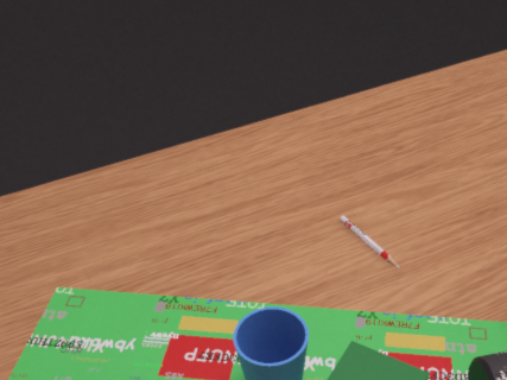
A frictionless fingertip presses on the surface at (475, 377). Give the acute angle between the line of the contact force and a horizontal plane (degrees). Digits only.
0
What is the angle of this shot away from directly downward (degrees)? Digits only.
52
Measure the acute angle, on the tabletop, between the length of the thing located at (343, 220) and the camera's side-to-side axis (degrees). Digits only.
58
